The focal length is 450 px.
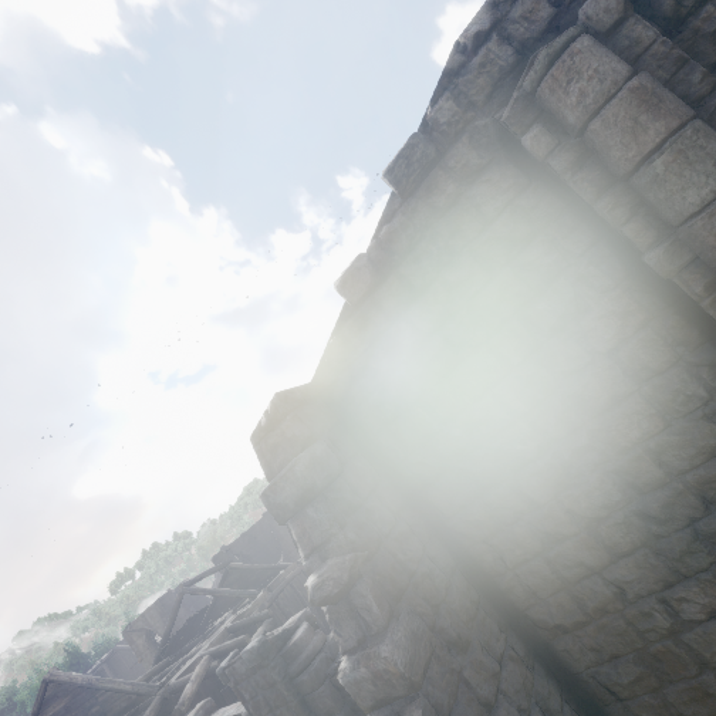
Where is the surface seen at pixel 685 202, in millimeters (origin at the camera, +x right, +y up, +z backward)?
(2800, 1327, -3876)

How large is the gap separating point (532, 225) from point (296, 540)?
4.47 meters

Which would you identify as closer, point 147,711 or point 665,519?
point 665,519

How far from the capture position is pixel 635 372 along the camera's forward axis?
4774 mm

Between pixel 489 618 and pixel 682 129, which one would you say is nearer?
pixel 682 129

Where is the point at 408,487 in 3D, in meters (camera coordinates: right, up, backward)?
(0.70, -1.77, -6.20)

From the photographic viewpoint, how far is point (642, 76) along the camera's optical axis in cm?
392

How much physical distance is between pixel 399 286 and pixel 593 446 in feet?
9.52

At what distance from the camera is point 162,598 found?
1654 inches

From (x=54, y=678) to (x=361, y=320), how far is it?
2286 cm

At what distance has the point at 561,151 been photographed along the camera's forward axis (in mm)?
4445

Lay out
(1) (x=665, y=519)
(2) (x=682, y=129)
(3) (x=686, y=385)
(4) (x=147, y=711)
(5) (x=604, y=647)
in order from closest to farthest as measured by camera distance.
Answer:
1. (2) (x=682, y=129)
2. (3) (x=686, y=385)
3. (1) (x=665, y=519)
4. (5) (x=604, y=647)
5. (4) (x=147, y=711)

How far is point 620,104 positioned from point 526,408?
10.3ft

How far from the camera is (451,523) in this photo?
19.8ft

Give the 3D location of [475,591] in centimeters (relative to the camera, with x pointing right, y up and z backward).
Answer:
(150, -297, -579)

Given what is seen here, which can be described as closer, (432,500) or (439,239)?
(439,239)

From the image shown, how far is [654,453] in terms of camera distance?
484cm

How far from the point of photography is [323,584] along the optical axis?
474 centimetres

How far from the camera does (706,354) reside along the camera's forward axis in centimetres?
448

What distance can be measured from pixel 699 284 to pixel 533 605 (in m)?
4.20

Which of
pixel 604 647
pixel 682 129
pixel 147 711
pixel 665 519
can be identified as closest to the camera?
pixel 682 129

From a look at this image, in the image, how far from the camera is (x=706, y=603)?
16.0 feet

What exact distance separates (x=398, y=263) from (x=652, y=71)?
300 centimetres
